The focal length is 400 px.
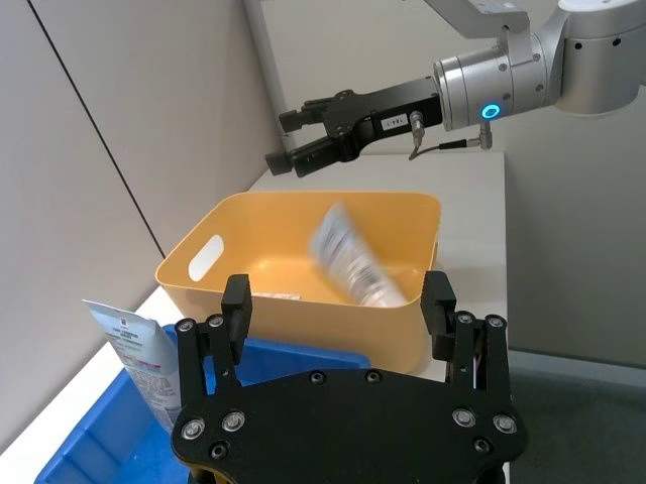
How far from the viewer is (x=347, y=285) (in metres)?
0.50

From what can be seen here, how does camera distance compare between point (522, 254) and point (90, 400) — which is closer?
point (90, 400)

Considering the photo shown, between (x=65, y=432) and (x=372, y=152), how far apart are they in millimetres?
773

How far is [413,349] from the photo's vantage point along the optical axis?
38.6cm

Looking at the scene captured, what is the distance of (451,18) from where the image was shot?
27.4cm

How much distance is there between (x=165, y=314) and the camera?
0.57 metres

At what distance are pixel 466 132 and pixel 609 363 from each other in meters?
0.81

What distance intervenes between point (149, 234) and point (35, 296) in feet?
0.64

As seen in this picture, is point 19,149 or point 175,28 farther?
point 175,28

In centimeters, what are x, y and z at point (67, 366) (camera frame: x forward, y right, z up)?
(48.8, -31.7, -15.5)

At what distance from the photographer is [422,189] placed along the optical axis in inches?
29.83

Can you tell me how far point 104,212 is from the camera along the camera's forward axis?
532 millimetres

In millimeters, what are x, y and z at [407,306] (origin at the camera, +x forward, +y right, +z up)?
(337, 72, -54)

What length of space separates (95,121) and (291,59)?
18.90 inches

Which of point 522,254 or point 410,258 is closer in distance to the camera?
point 410,258

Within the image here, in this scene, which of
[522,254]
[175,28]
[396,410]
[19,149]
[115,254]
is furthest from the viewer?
[522,254]

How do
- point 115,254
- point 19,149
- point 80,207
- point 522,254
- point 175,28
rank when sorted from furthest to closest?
point 522,254 → point 175,28 → point 115,254 → point 80,207 → point 19,149

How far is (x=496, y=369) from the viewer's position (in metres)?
0.14

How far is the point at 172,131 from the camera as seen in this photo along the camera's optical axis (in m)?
0.65

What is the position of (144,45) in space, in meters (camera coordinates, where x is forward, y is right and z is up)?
(0.575, -0.259, 0.288)

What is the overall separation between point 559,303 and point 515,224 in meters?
0.28

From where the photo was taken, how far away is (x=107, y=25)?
514mm

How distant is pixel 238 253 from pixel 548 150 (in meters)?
0.65
